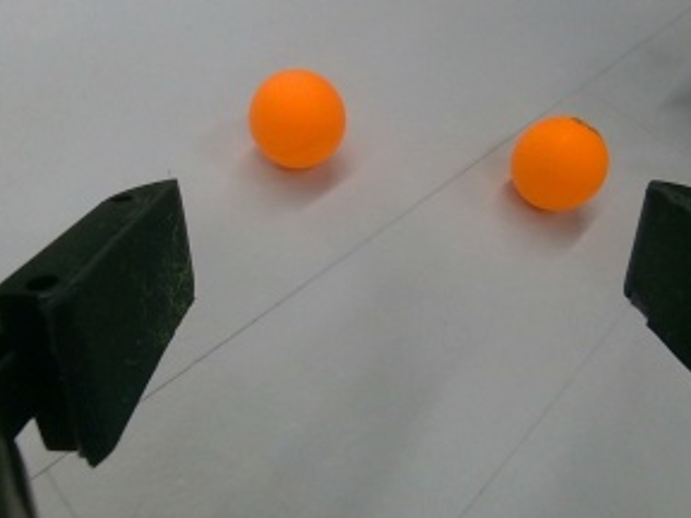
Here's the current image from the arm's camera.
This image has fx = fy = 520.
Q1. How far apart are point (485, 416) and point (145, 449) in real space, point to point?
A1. My estimate is 0.108 m.

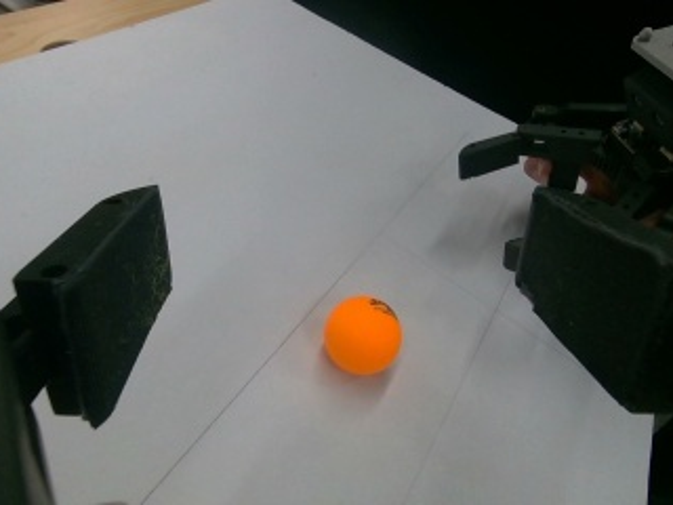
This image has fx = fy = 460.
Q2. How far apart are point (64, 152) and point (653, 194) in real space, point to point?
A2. My estimate is 0.355 m.

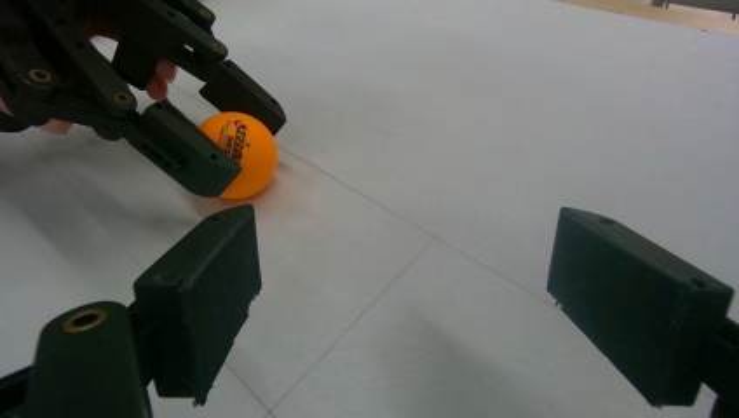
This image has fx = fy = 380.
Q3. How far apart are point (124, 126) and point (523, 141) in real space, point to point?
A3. My estimate is 0.190 m.

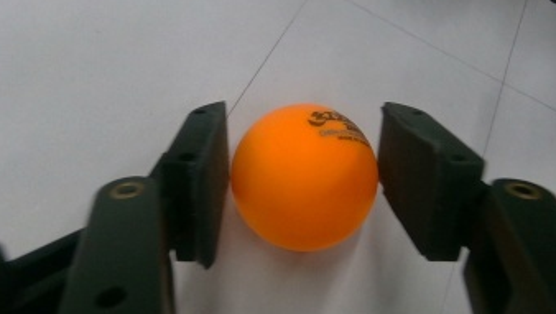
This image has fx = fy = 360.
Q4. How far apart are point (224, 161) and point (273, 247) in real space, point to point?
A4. My estimate is 0.034 m.

